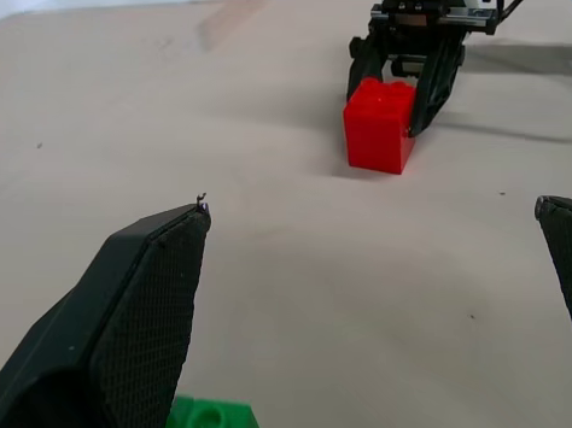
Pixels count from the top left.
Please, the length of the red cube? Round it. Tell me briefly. The longest visible dimension of the red cube is 2 inches.
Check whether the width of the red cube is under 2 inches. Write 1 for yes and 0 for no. 1
